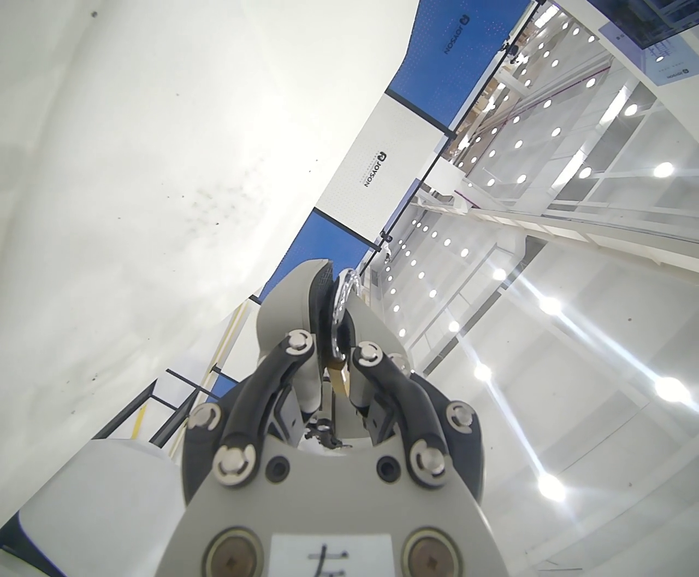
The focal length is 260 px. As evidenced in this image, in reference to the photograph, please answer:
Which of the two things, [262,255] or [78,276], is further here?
[262,255]

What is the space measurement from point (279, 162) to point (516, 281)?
10.235 meters

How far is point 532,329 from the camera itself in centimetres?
763.0

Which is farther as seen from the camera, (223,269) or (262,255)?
(262,255)

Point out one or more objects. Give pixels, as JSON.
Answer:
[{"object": "silver shackle", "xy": [343, 297]}]

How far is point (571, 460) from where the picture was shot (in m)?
5.597

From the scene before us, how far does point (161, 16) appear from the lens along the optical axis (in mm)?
82

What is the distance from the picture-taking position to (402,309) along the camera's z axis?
11.161m

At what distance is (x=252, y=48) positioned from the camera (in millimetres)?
130

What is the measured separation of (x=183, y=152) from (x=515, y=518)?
9.658 meters

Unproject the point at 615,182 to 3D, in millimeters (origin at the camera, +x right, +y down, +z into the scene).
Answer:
(7583, -2967, 6602)

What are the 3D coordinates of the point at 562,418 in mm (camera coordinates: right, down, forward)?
(5498, 3164, 6107)

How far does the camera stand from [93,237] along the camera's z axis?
0.114m

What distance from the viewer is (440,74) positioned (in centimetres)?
252.3

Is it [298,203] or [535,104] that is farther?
[535,104]

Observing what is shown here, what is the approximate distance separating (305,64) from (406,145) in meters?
3.104

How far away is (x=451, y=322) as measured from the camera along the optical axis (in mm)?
9553

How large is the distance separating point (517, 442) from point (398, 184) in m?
7.878
